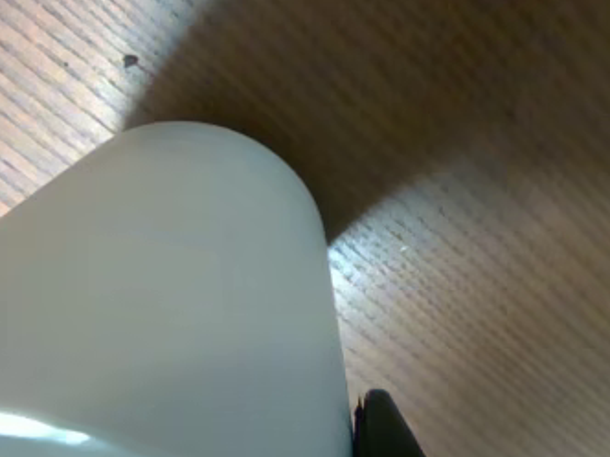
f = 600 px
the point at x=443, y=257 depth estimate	136mm
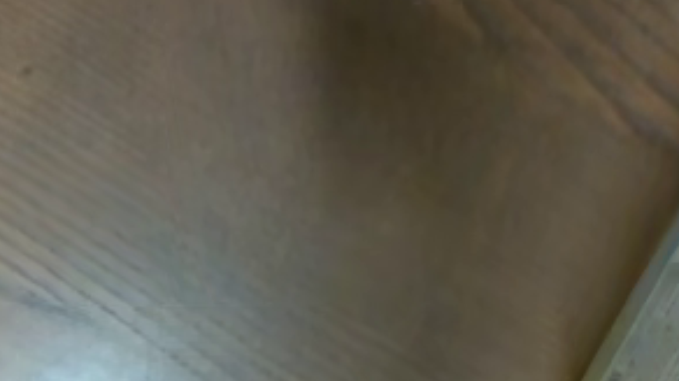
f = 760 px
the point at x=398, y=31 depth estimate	319mm
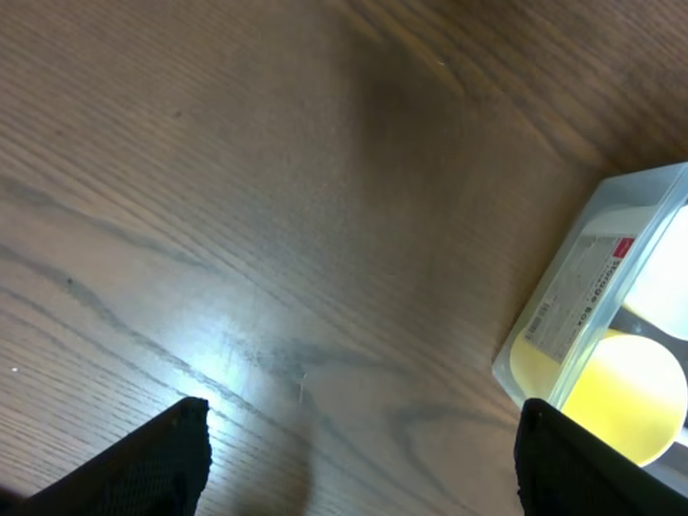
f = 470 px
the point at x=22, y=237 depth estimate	296mm
